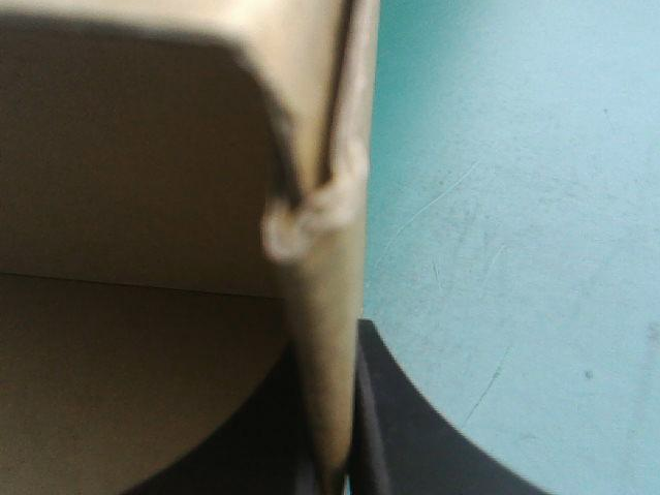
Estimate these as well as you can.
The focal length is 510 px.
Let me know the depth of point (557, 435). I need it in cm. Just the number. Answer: 20.7
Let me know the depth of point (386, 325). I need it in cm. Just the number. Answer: 23.5
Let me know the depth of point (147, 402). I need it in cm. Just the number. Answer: 20.1
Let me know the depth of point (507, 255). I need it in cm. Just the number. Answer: 25.5
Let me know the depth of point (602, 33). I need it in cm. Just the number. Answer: 35.6
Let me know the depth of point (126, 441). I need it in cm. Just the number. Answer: 19.5
